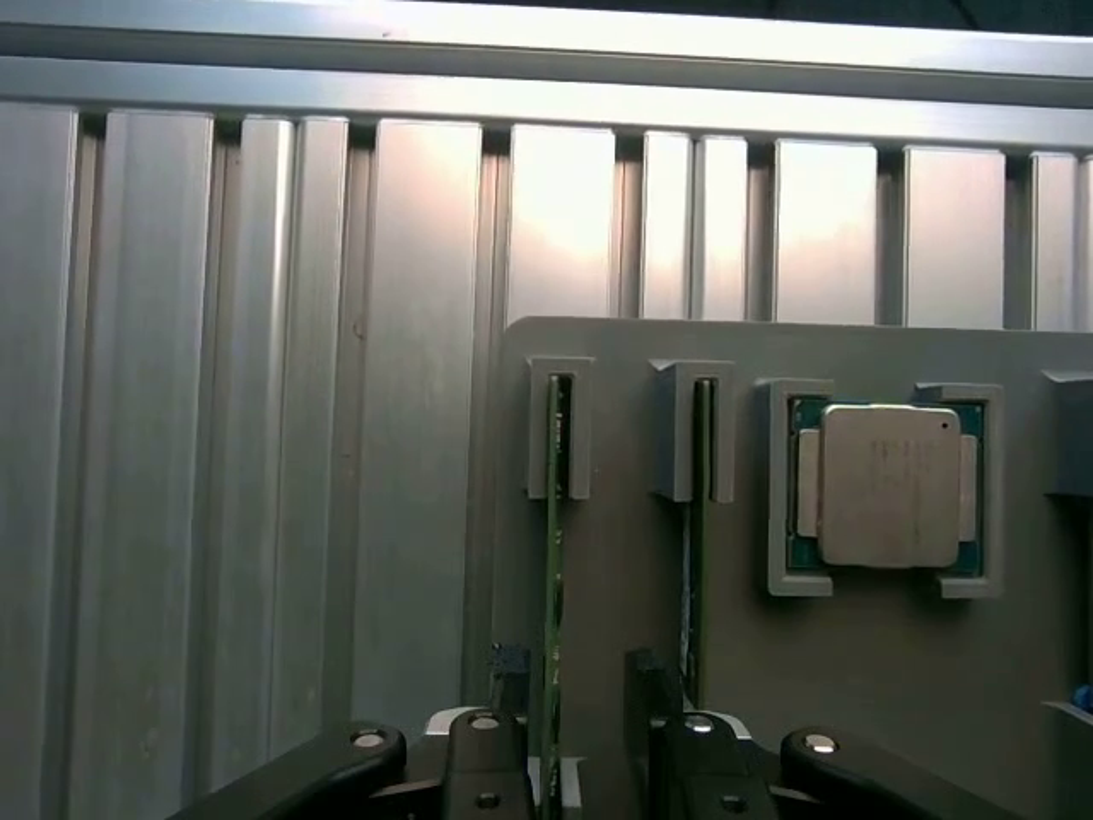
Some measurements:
Question: Can I get the width of the square silver processor chip at pixel (890, 456)?
Answer: About 3.8 centimetres.

Question: Looking at this photo, what's the depth of the square silver processor chip at pixel (890, 456)?
Answer: About 17.7 centimetres.

